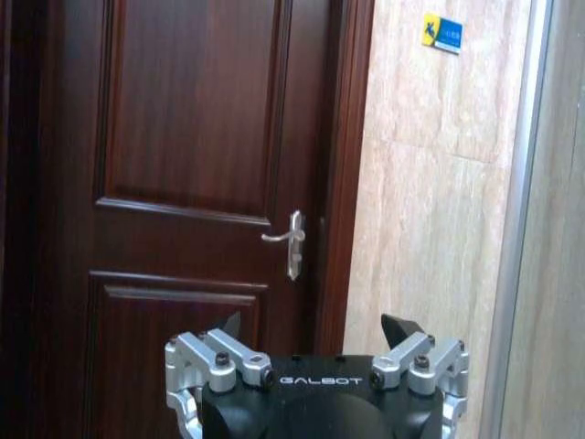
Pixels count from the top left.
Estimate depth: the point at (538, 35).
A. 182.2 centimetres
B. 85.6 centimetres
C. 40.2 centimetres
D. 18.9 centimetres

B. 85.6 centimetres

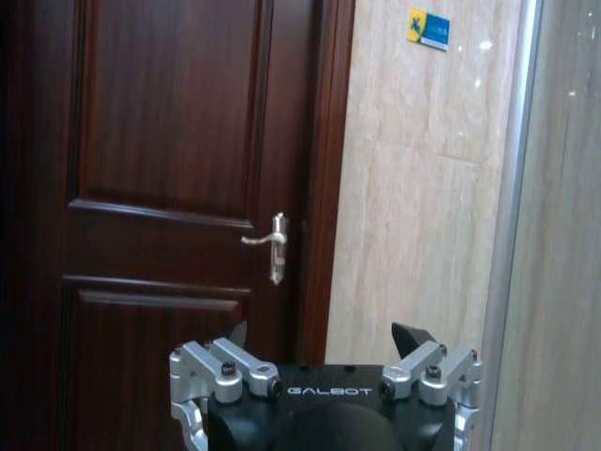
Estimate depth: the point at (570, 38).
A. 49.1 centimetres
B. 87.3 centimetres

B. 87.3 centimetres

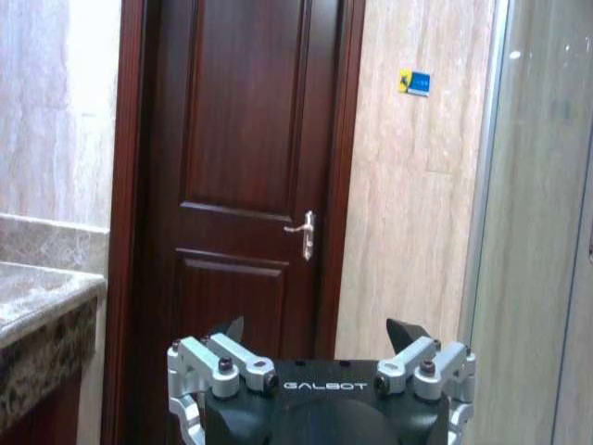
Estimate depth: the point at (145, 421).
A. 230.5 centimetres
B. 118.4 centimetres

B. 118.4 centimetres

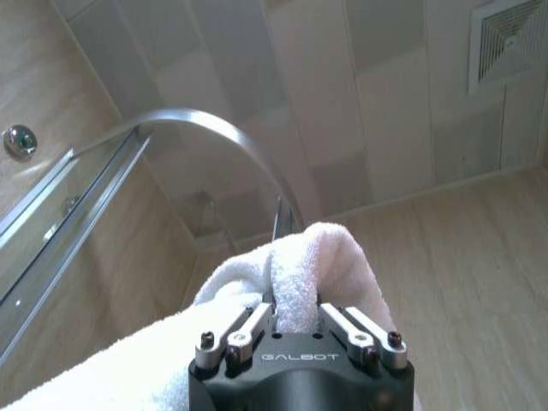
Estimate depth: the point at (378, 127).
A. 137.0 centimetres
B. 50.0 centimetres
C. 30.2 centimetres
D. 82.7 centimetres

A. 137.0 centimetres

